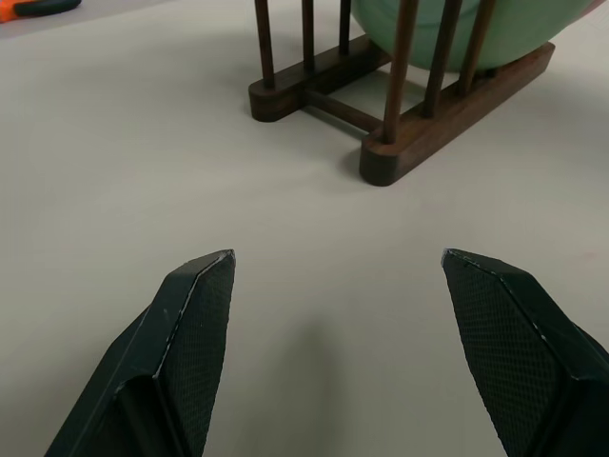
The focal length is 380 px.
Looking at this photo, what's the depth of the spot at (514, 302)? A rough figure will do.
Approximately 7 cm.
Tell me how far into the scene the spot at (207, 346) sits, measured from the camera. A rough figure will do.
About 8 cm.
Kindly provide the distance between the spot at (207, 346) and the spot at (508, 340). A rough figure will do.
~6 cm
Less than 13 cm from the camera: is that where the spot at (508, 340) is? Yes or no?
yes
